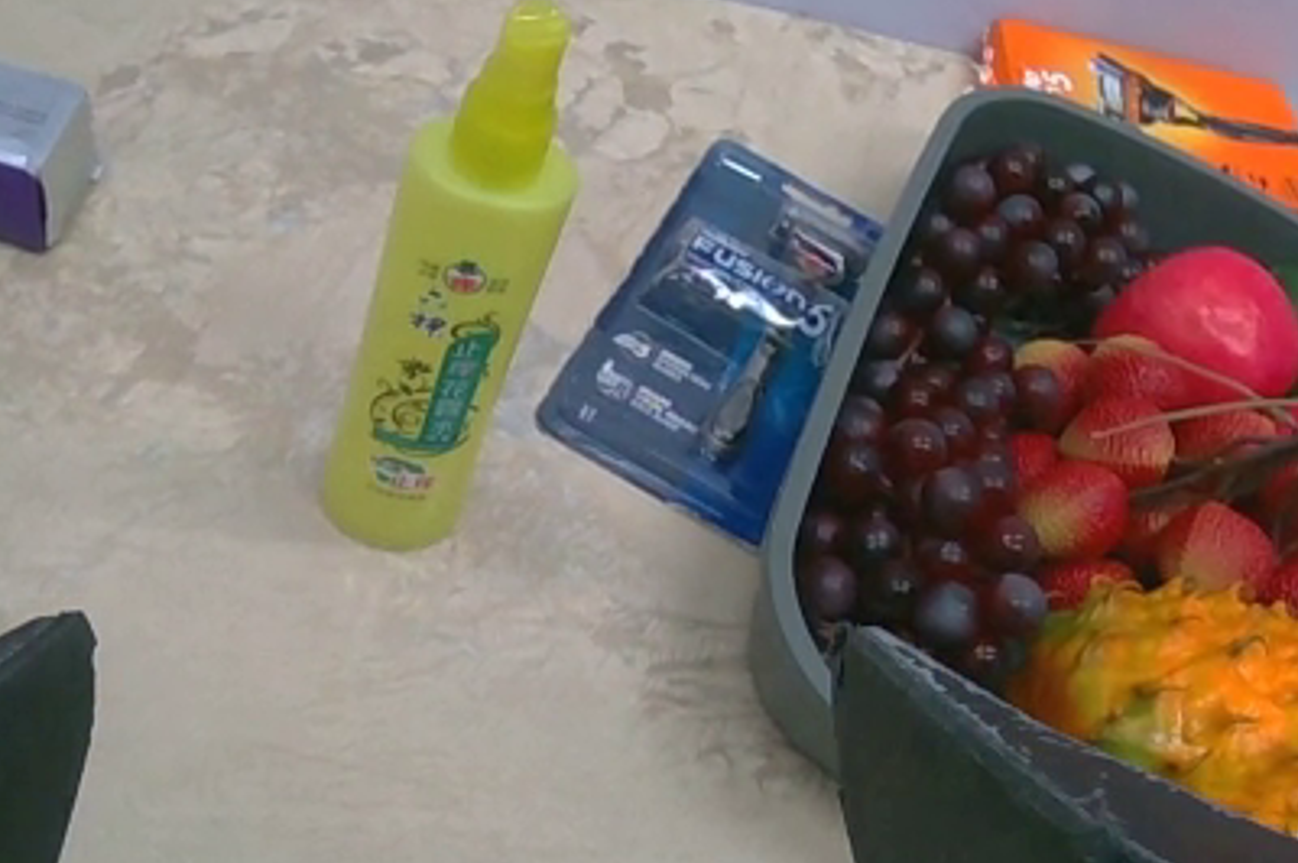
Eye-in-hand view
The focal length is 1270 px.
After a vertical flip of this frame, where would the dark fruit bowl at pixel (x=1195, y=206) appear: right or left? Answer: right
To get rid of the part of the dark fruit bowl at pixel (x=1195, y=206) with a single half-width crop, which side should I cut away, left or right? Answer: right
